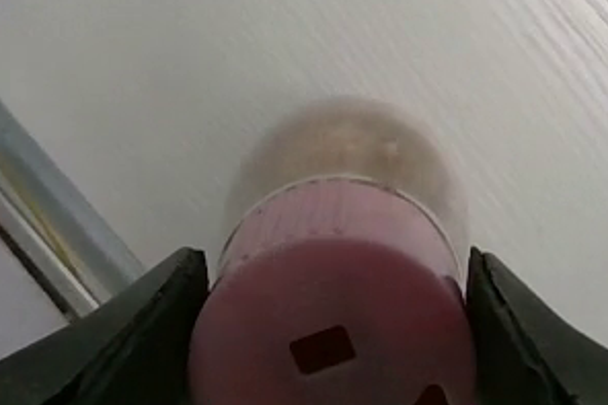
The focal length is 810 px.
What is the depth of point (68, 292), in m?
0.338
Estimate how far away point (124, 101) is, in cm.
32.3
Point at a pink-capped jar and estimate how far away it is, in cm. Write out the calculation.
Location: (333, 377)
Edge pixels: (206, 300), (463, 300)
Size in pixels = 463 − 206 = 257 px
Physical size ≈ 4.0 cm
Distance = focal length × physical size / size in pixels = 810 × 4.0 / 257 = 12.6 cm
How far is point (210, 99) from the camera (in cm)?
31.9
